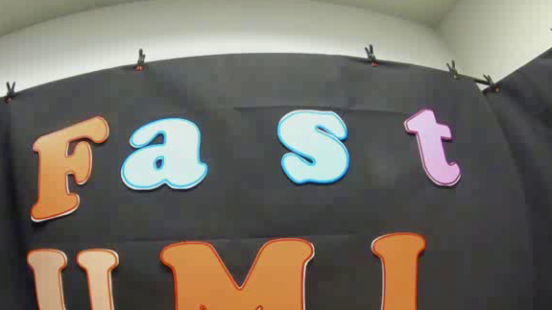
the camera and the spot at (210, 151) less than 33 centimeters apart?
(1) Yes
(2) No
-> 2
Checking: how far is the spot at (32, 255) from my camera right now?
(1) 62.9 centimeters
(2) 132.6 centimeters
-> 1
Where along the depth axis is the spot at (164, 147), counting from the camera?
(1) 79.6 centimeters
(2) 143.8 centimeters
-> 1
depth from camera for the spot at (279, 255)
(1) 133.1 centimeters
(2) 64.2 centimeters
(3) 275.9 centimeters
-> 2
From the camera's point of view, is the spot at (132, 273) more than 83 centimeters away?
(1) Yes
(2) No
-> 2
